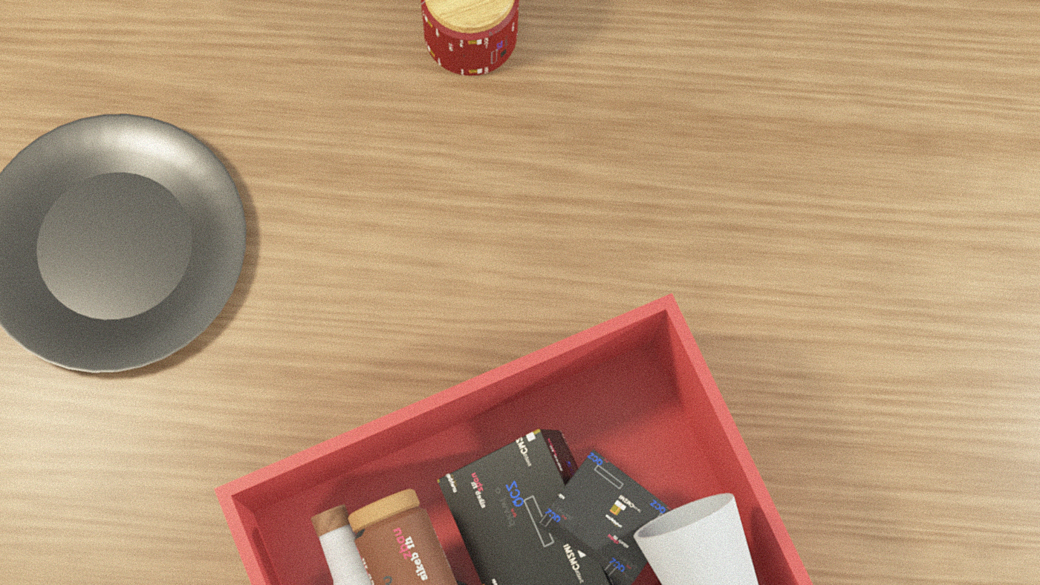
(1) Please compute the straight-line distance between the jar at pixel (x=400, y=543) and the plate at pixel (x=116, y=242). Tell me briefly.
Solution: 41 centimetres
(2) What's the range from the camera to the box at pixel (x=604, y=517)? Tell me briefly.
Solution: 120 centimetres or so.
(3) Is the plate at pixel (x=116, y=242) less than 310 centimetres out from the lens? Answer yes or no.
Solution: Yes
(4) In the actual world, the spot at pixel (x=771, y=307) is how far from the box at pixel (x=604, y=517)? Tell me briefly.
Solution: Roughly 28 centimetres in a straight line.
